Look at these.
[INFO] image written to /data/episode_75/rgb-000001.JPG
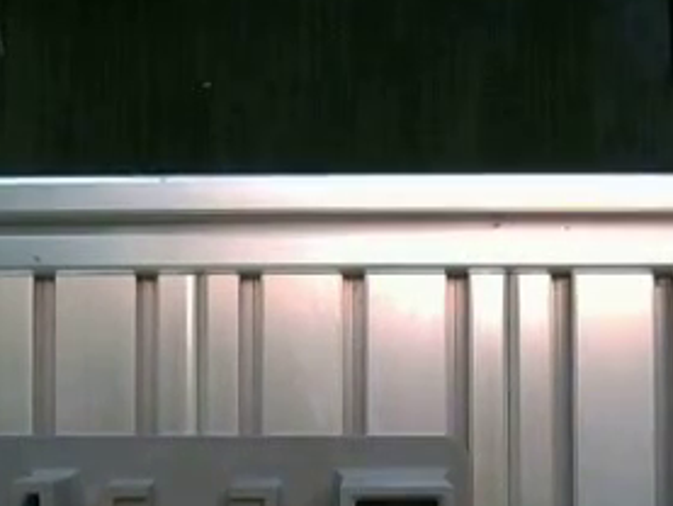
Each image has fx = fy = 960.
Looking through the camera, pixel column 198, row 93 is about 1221 millimetres away.
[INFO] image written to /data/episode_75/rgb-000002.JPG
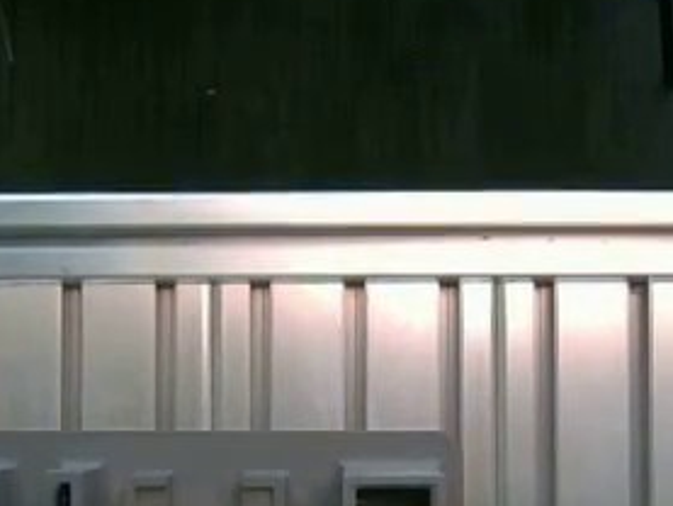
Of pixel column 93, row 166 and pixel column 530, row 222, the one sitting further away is pixel column 93, row 166.
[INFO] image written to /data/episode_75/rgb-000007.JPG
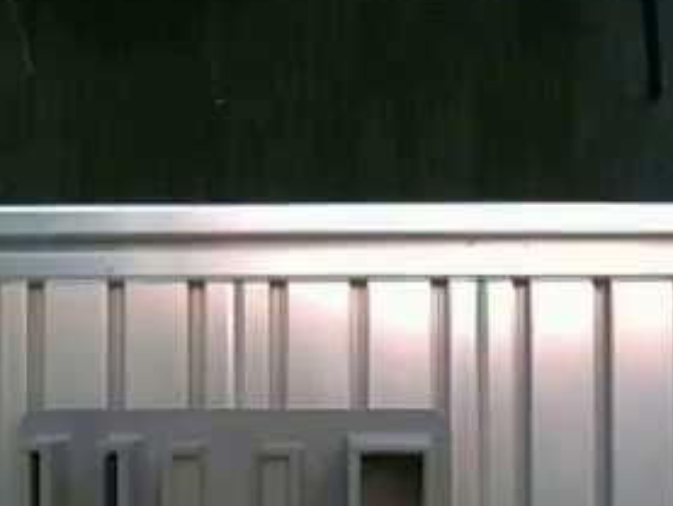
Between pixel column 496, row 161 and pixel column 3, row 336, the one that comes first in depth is pixel column 3, row 336.
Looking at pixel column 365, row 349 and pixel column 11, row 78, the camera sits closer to pixel column 365, row 349.
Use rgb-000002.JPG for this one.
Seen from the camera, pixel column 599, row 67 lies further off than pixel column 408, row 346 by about 846 millimetres.
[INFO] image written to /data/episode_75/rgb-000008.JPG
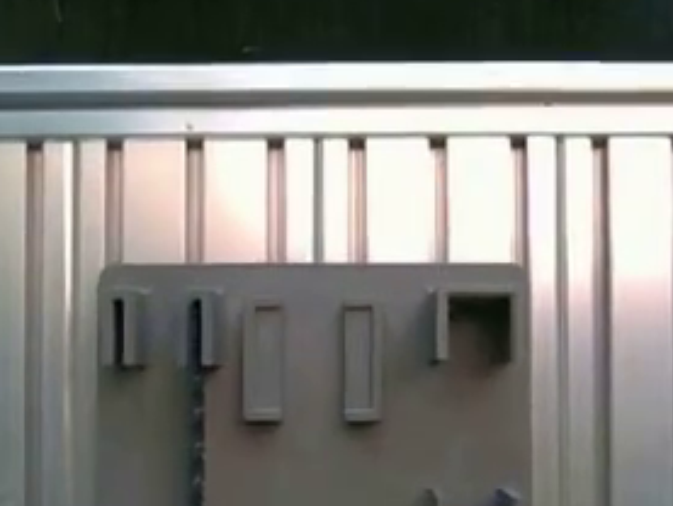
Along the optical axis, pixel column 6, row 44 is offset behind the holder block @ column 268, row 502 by 900 millimetres.
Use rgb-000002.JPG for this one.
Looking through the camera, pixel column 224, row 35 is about 1267 millimetres away.
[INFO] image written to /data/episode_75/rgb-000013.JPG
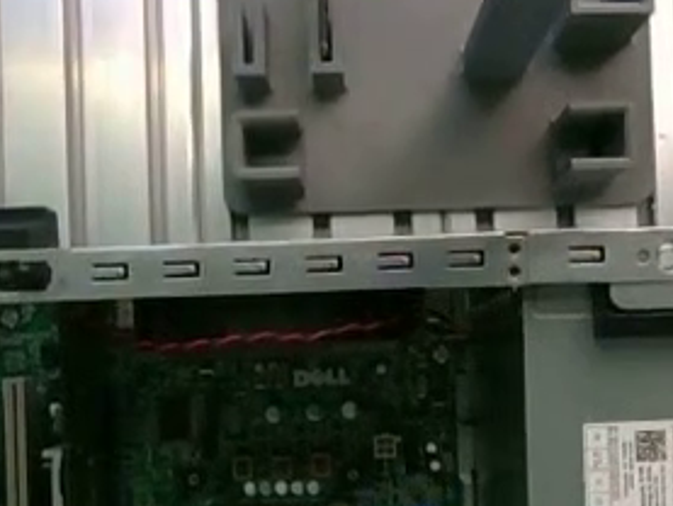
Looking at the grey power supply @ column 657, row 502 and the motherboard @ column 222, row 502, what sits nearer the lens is the grey power supply.
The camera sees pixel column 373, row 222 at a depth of 469 millimetres.
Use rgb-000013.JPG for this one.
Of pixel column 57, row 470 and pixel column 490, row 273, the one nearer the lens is pixel column 490, row 273.
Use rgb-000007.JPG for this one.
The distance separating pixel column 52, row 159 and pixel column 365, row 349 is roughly 957 millimetres.
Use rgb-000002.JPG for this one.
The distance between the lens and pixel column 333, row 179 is 1236 millimetres.
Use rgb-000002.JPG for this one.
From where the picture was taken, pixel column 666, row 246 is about 403 millimetres away.
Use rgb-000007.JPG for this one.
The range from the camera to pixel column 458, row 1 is 1332 millimetres.
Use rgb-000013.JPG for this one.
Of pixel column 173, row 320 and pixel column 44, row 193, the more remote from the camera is pixel column 44, row 193.
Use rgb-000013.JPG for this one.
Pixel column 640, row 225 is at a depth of 470 millimetres.
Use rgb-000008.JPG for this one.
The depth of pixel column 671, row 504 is 451 millimetres.
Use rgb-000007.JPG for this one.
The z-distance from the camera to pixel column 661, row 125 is 1303 millimetres.
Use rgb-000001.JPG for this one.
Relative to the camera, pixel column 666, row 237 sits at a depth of 369 millimetres.
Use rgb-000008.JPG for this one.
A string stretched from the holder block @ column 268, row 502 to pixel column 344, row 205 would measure 147 millimetres.
